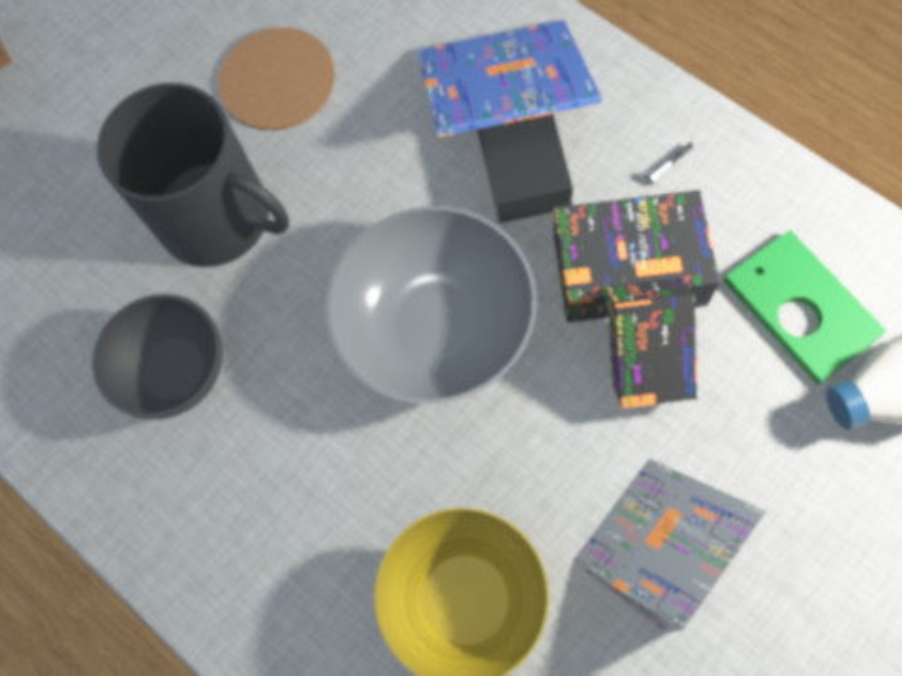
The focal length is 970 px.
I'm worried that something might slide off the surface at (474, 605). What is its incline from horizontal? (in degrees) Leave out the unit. 0
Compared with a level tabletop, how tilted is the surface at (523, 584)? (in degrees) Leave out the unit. 60
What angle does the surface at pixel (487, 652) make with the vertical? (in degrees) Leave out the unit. 30
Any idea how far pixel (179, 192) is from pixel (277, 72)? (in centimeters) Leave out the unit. 19.6
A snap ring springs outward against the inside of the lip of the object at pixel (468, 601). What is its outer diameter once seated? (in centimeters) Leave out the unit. 10.4
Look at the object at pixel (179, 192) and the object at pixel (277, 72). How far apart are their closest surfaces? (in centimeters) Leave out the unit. 3.5
